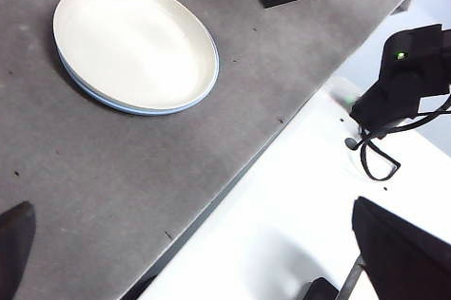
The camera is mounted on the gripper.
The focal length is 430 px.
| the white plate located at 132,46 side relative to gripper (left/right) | left |
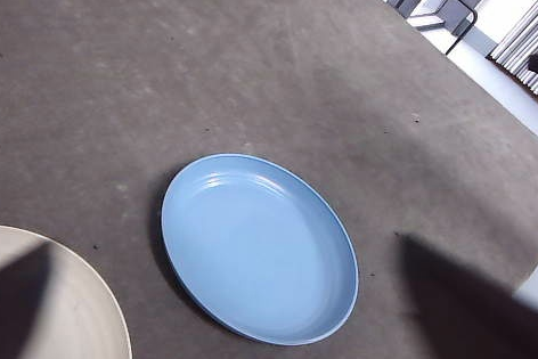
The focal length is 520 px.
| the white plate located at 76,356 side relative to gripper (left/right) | left |
